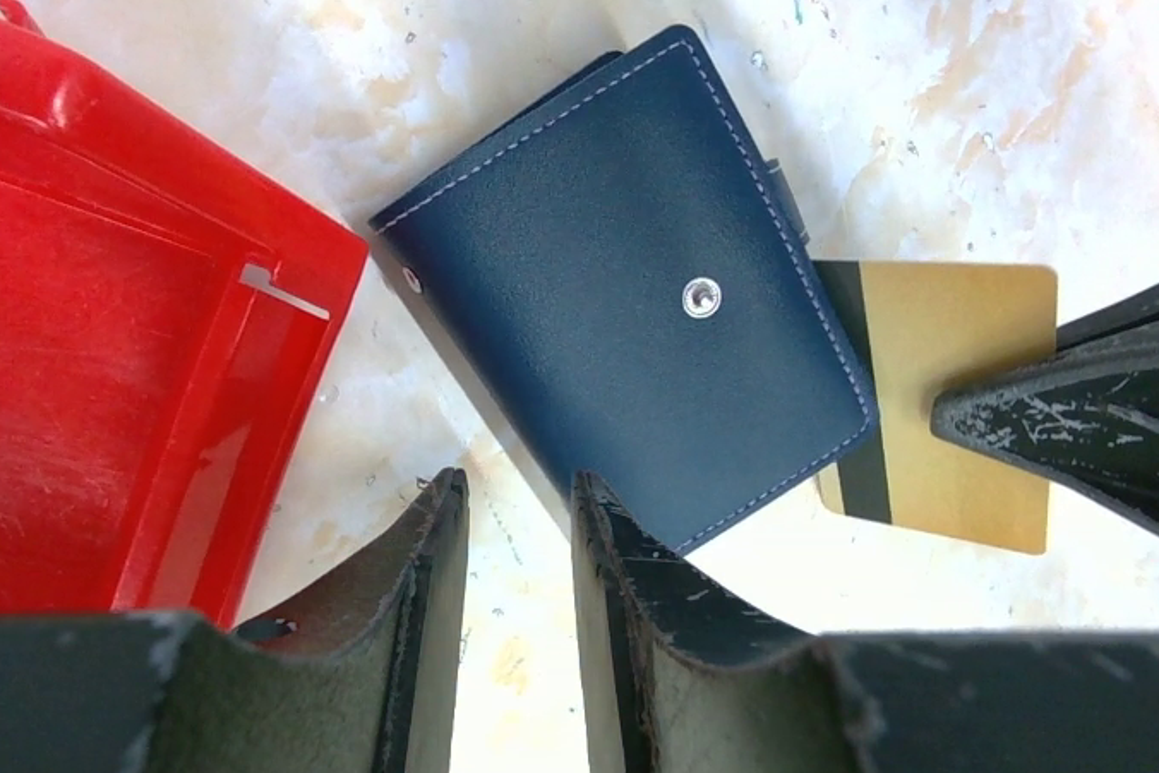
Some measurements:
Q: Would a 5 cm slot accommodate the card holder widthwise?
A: nope
